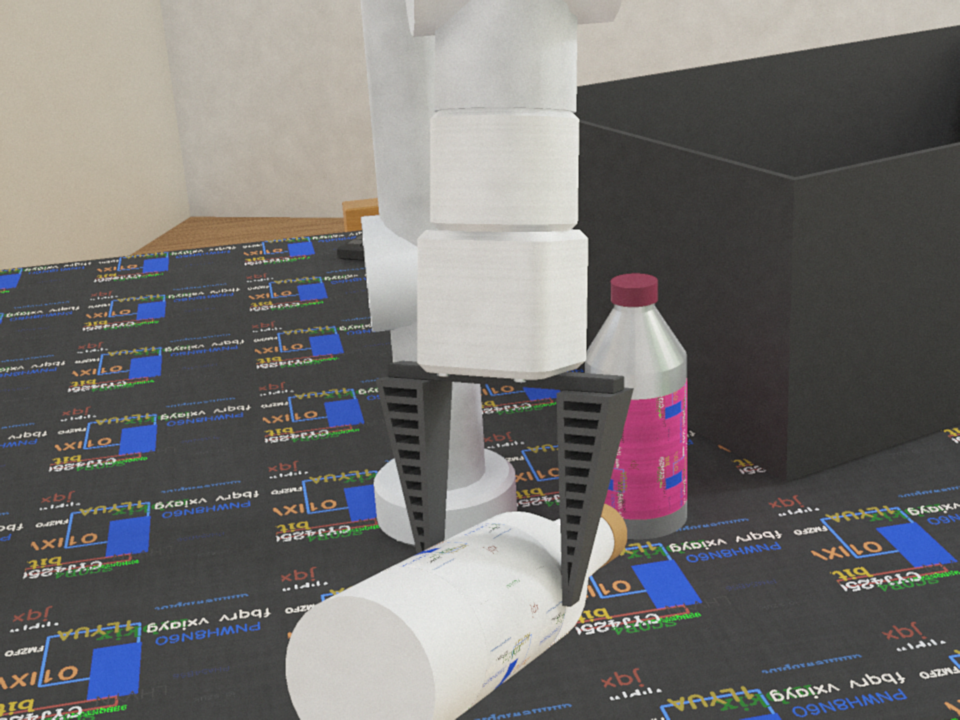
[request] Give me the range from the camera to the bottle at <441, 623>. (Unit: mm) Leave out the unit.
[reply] 465
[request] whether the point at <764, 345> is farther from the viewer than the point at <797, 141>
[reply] no
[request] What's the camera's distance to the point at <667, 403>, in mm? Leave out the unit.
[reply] 867
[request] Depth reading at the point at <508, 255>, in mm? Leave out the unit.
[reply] 518
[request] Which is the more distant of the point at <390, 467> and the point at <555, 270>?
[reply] point at <390, 467>
